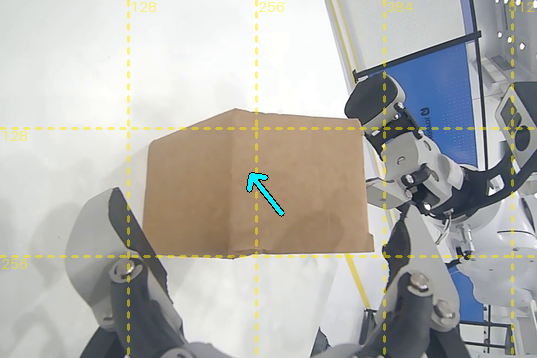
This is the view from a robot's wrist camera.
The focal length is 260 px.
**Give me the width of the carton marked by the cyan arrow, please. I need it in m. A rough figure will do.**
It measures about 0.08m.

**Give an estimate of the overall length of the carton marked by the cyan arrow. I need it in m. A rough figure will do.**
About 0.15m.

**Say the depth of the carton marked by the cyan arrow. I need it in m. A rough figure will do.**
Roughly 0.14m from the viewpoint.

